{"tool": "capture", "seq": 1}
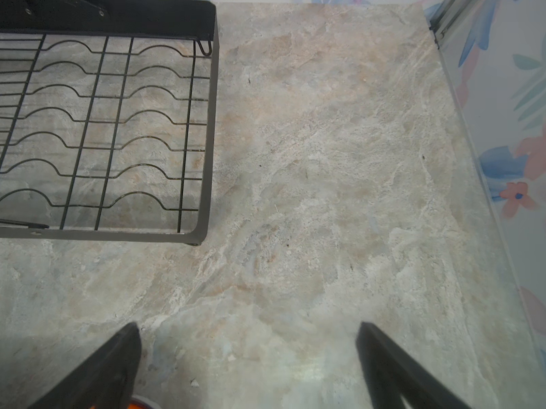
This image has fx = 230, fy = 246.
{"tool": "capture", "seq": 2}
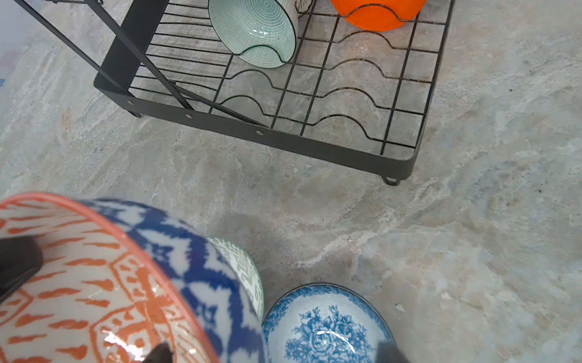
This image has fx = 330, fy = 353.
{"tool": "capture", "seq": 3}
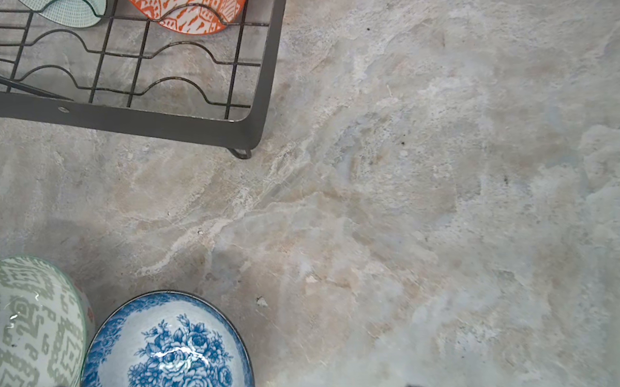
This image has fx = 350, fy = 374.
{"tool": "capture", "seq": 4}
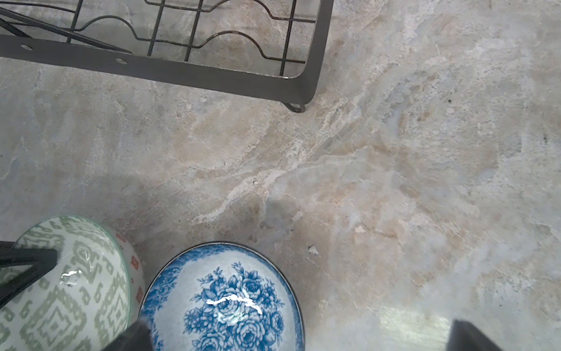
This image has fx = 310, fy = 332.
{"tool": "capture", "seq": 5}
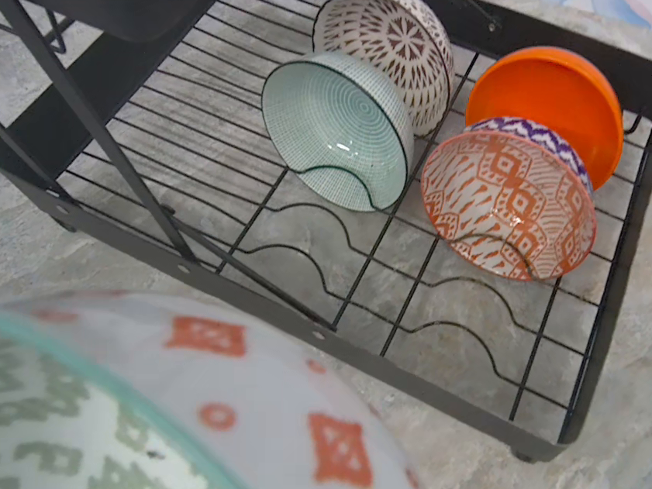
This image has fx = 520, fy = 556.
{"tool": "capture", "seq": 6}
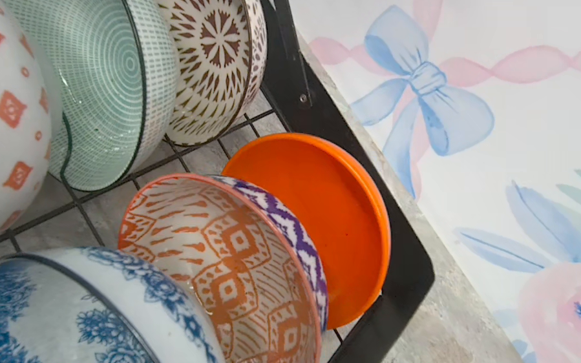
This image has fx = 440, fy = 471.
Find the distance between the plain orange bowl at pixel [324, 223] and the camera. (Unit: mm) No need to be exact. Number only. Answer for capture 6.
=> 271
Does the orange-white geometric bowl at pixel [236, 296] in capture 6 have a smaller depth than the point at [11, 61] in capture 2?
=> yes
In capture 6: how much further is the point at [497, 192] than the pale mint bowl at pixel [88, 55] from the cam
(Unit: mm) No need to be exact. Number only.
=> 171
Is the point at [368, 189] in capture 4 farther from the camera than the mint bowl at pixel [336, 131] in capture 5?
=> no
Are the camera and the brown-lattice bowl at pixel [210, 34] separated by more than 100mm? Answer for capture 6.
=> yes
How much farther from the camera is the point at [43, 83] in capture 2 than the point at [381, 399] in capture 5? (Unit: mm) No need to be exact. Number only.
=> 202
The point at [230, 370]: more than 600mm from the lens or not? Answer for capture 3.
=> no
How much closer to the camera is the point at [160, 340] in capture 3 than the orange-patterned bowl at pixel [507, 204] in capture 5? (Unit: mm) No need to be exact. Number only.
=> 117
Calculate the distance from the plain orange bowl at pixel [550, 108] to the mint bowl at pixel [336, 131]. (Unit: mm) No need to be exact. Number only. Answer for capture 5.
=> 158
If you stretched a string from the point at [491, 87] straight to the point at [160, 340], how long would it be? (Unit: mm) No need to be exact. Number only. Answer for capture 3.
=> 325
